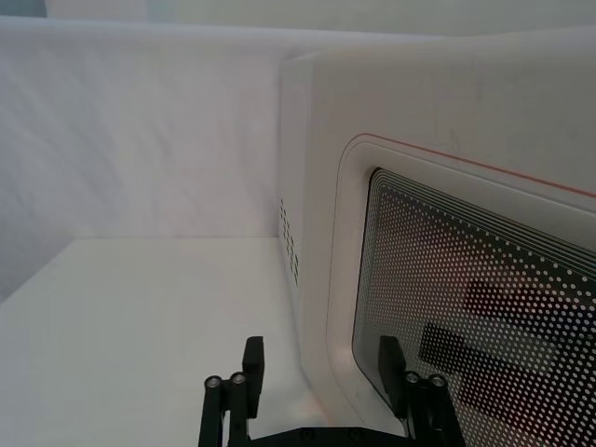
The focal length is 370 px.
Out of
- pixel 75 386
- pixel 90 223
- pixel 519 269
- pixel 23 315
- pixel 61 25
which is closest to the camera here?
pixel 519 269

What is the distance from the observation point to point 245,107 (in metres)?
0.493

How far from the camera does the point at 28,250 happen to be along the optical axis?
0.540m

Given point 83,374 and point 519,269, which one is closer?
point 519,269

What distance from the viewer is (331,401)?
0.869 feet

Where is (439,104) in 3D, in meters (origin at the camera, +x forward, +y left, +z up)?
(0.135, -0.050, 0.044)

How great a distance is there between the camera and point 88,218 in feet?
1.742

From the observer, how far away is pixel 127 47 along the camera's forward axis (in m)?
0.450

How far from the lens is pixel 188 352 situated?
338mm

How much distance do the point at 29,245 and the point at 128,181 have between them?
18.2cm

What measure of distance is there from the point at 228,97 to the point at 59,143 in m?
0.234

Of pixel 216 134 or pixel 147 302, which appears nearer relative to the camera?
pixel 147 302

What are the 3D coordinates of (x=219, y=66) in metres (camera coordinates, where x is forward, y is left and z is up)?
(0.470, 0.105, 0.201)

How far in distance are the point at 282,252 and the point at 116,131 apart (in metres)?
0.274

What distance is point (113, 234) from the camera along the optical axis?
54.1cm

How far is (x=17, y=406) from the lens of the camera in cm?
27.6

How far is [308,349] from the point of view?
28.7cm

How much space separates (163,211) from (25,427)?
1.057 feet

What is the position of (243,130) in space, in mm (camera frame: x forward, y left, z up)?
(506, 79, 127)

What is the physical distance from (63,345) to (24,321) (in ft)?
0.212

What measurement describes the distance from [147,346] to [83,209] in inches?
11.17

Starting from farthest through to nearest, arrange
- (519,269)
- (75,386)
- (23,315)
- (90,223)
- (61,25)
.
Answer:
(90,223) → (61,25) → (23,315) → (75,386) → (519,269)

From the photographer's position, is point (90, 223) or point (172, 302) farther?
point (90, 223)
